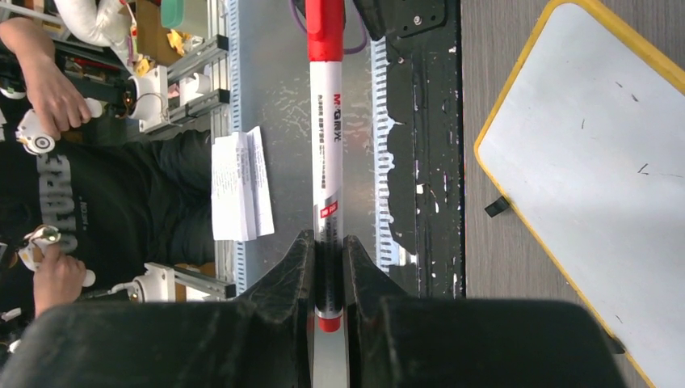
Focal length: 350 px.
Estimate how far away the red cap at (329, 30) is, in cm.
11.0
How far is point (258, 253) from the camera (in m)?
0.710
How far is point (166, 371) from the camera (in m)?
0.030
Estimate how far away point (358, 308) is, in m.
0.071
